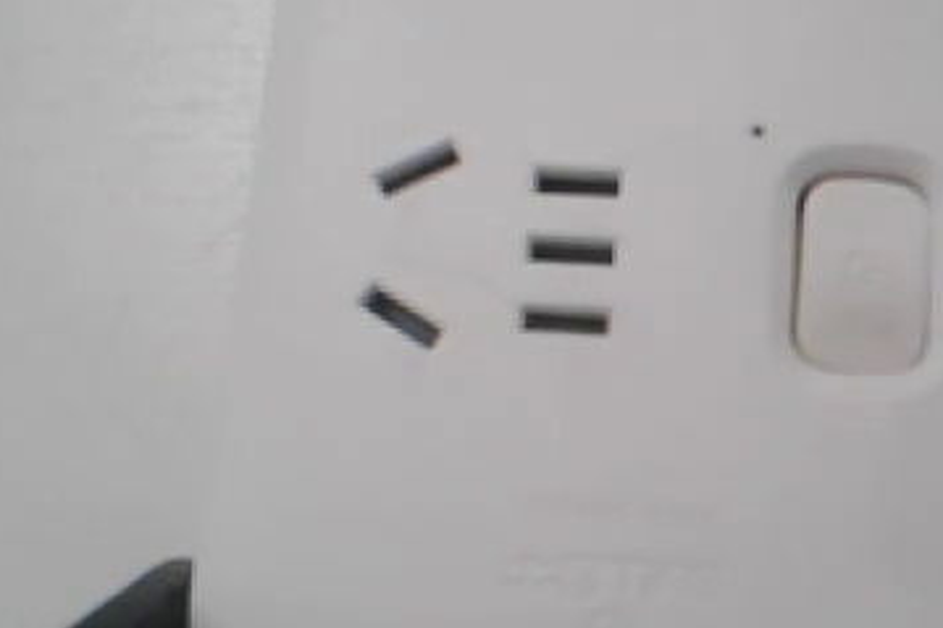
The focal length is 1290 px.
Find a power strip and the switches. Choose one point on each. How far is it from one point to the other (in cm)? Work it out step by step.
Power strip: at (613, 553), depth ≈ 10.3 cm
Switches: at (860, 271), depth ≈ 11.0 cm
Offset in the image plane ≈ 3.1 cm
Depth offset = 11.0 − 10.3 = 0.7 cm
Straight-line distance = √(offset in the image plane² + depth offset²) = √(3.1² + 0.7²) = 3.2 cm
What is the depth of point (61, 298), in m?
0.144
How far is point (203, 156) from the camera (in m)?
0.148
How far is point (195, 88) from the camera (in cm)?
15.0
